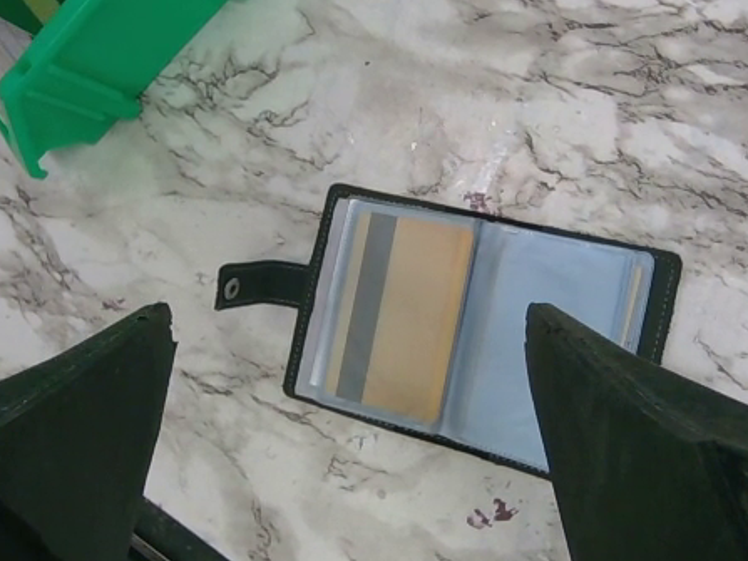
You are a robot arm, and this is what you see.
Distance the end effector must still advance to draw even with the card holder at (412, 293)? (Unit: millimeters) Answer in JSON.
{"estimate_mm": 87}
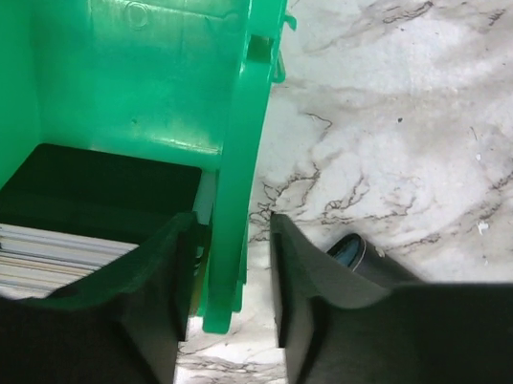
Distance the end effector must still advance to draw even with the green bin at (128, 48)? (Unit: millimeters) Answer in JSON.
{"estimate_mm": 75}
